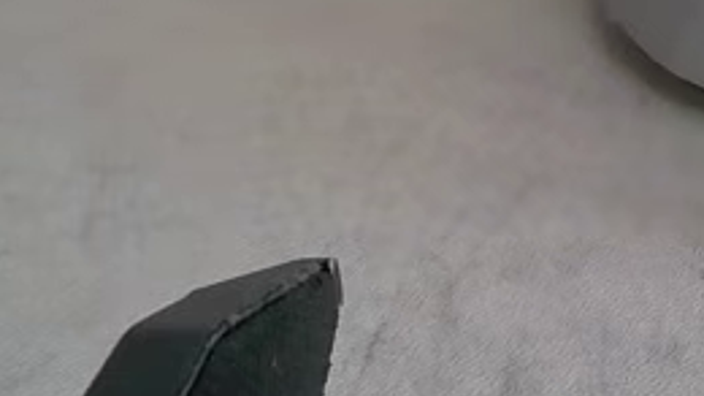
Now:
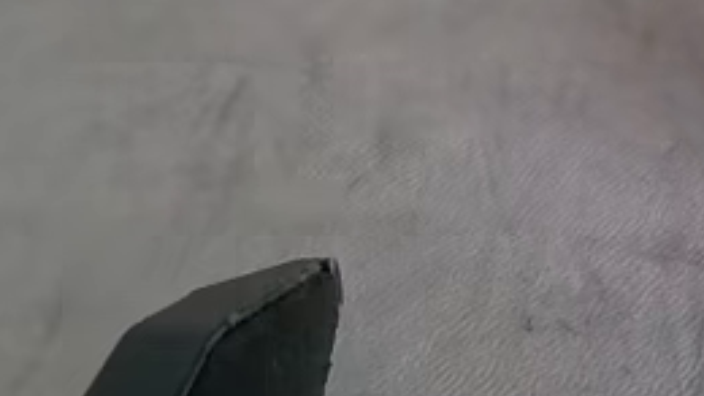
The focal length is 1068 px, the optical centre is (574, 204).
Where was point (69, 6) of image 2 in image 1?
[231, 238]
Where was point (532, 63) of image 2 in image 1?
[626, 304]
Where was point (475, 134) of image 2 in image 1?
[579, 372]
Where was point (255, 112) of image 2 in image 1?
[392, 346]
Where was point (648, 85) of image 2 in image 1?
out of view
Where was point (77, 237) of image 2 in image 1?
out of view
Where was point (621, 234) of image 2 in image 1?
out of view
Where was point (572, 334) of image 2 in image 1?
out of view
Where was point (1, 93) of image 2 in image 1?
hidden
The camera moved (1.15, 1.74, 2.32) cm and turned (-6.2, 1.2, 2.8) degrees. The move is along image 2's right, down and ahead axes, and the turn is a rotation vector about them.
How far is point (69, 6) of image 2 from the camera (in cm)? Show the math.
Same point in image 1: (231, 238)
Lens distortion: small
Corrected for the turn = (231, 238) rotated by (6.2, -1.2, -2.8) degrees = (205, 140)
Parallax in x = 205 - 69 = 136 px
Pixels from centre = 205 - 574 = -369 px
Depth = (focal length * move right - pixels from centre * move ahead) / parallax = (1068 * 1.15 - (-369) * 2.32) / 136 = (1228.2 - (-856.08)) / 136 = 2084.28 / 136 = 15.3 cm
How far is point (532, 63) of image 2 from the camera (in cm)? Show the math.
Same point in image 1: (626, 304)
Lens distortion: small
Corrected for the turn = (626, 304) rotated by (6.2, -1.2, -2.8) degrees = (605, 186)
Parallax in y = 186 - 63 = 123 px
Pixels from centre = 186 - 204 = -18 px
Depth = (focal length * move down - pixels from centre * move ahead) / parallax = (1068 * 1.74 - (-18) * 2.32) / 123 = (1858.32 - (-41.76)) / 123 = 1900.08 / 123 = 15.4 cm
